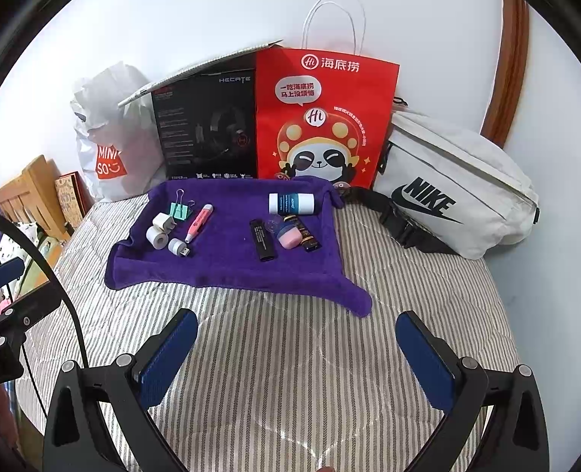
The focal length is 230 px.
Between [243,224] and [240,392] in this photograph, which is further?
[243,224]

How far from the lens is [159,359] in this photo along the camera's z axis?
66mm

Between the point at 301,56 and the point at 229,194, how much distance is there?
0.28m

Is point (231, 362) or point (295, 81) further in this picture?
point (295, 81)

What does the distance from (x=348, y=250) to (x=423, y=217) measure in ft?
0.53

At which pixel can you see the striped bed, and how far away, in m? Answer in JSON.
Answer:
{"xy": [292, 365], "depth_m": 0.234}

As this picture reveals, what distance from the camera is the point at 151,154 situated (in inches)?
16.23

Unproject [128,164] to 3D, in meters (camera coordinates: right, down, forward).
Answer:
(-0.324, -0.146, 0.368)

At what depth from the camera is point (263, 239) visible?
1.136ft

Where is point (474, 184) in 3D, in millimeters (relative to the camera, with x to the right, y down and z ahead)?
(297, -87, 283)

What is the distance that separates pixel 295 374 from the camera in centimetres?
22.7

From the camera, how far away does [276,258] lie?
33.5 centimetres

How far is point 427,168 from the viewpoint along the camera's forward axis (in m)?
0.34

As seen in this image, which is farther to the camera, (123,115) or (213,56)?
(213,56)

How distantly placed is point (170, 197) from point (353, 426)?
18.80 inches

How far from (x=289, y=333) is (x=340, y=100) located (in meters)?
0.36

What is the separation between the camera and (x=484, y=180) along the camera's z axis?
268mm

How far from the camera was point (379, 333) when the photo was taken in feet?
0.85
